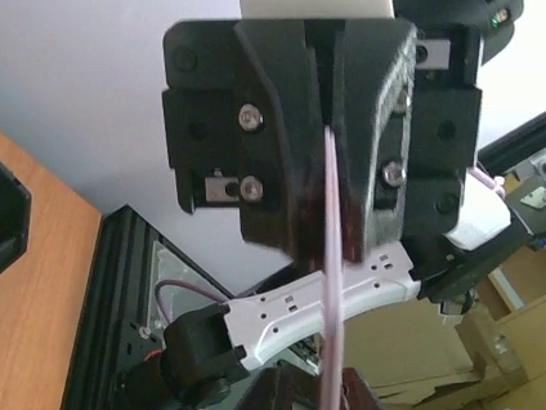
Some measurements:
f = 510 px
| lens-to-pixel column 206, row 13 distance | 626 mm. |
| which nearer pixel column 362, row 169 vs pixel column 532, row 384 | Pixel column 362, row 169. |
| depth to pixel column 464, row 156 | 163 mm. |
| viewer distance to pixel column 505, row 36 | 233 mm. |
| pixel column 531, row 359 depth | 3302 mm. |
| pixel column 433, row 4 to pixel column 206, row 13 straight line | 464 mm. |
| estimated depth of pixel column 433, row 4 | 214 mm. |
